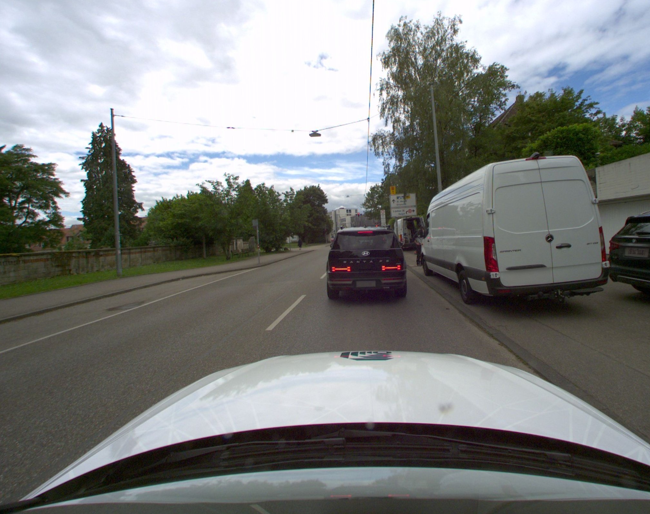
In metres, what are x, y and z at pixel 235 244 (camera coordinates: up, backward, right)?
(1.81, -43.07, -11.48)

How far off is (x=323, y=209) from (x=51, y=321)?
54033 millimetres

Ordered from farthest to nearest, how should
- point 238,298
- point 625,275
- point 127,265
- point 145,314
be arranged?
point 127,265 > point 238,298 > point 145,314 > point 625,275

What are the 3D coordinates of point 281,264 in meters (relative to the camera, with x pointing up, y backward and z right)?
(-0.42, -20.62, -2.61)

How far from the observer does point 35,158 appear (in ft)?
143

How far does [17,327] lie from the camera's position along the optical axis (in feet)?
26.0

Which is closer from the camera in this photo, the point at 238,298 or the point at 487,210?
the point at 487,210

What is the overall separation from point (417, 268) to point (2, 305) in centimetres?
1332

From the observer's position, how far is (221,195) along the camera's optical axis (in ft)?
75.6

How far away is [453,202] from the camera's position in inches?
260

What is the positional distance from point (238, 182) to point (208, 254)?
43.3 feet

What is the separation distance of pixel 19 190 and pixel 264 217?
36548mm

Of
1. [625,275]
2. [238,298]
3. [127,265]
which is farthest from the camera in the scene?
[127,265]

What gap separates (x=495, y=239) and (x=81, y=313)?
10.3m

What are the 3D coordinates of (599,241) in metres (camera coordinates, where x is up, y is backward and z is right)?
(0.24, -4.51, 4.40)

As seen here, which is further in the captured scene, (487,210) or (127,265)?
(127,265)

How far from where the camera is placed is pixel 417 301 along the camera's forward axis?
674 cm

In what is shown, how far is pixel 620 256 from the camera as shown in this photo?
16.9 ft

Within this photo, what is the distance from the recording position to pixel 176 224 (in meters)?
27.3

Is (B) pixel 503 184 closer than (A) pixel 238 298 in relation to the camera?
Yes

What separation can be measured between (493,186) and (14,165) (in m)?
56.8

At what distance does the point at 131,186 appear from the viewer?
49.4 meters

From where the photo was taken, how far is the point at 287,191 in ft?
121
